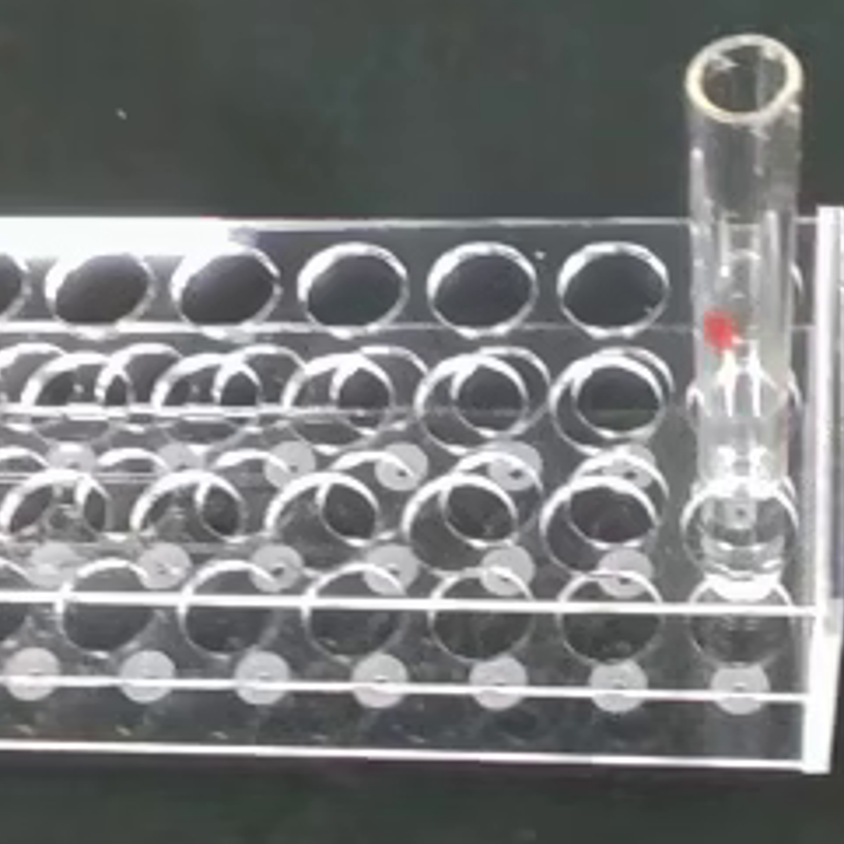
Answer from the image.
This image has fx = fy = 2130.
Could you tell me the width of the test tube at (737, 306)? Tell me briefly.
Close to 1.5cm.
what depth is the test tube at (737, 306) at
Tell me briefly.
34.1cm, roughly.
